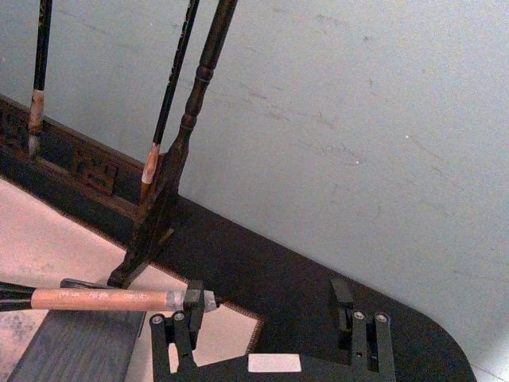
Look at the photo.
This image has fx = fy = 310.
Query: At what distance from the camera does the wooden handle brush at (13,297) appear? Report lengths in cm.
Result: 19.2 cm.
